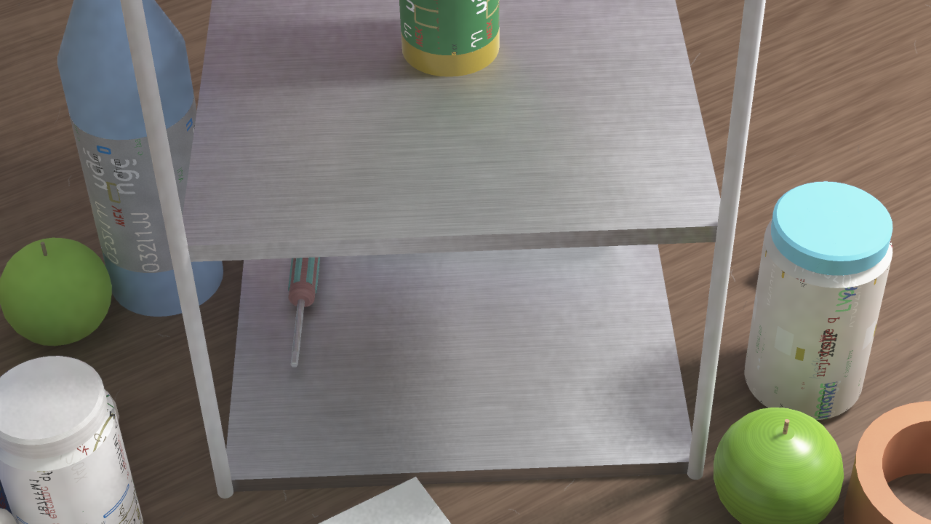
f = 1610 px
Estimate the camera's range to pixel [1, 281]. 102.0 cm.
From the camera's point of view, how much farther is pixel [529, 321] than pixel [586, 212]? 20.6 cm.
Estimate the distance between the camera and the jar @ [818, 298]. 91.0 cm.
